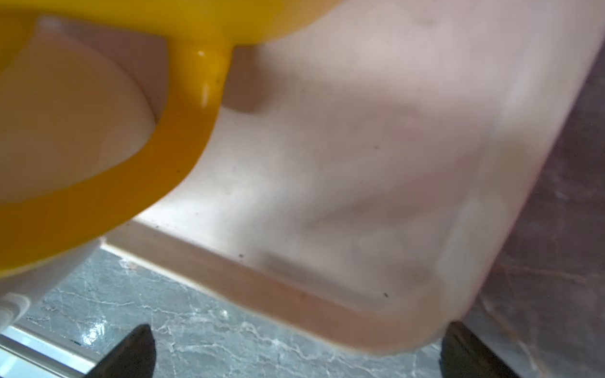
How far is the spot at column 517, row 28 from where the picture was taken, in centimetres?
8.6 centimetres.

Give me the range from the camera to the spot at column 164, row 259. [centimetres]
12.4 centimetres.

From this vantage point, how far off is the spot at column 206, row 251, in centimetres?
12.8 centimetres.

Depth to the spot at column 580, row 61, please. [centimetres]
7.9 centimetres.

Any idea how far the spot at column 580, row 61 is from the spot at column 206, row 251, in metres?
0.127 metres.

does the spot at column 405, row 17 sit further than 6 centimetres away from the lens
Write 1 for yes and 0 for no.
1

